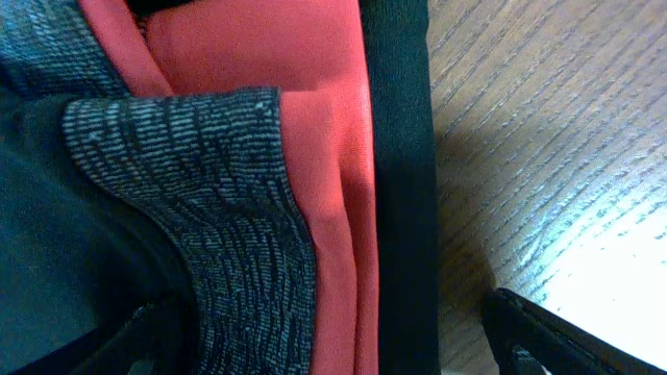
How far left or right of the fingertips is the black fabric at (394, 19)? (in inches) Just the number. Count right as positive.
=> +0.6
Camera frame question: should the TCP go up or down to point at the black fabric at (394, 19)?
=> up
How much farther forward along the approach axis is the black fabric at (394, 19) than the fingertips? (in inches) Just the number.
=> 1.0
